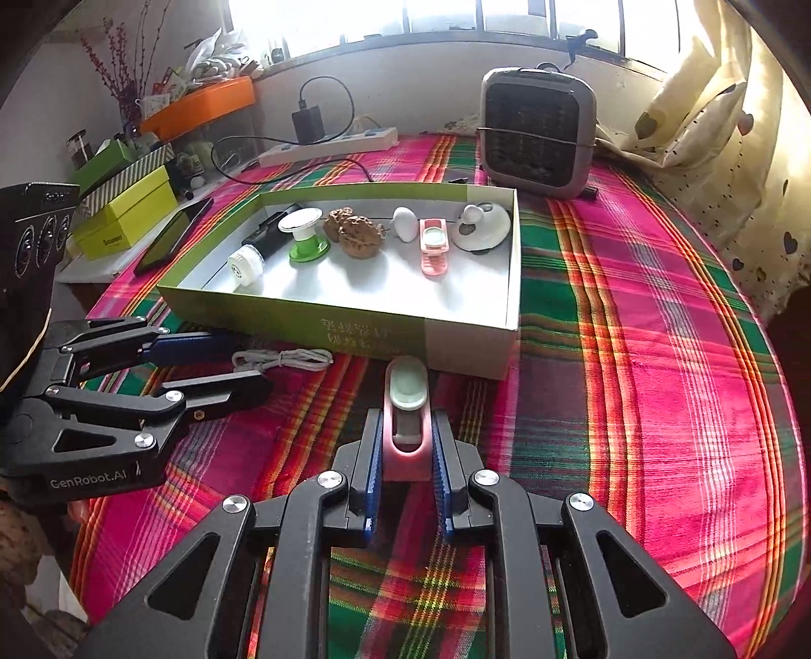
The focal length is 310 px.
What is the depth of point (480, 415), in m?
0.13
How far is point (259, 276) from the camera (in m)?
0.22
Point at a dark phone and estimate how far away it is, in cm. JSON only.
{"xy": [164, 248], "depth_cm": 29.1}
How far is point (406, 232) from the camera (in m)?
0.21
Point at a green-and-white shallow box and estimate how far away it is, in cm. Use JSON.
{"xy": [361, 314], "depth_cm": 13.3}
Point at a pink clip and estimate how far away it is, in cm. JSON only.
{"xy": [435, 246], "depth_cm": 18.2}
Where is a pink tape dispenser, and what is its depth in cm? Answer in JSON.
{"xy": [406, 408], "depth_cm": 11.1}
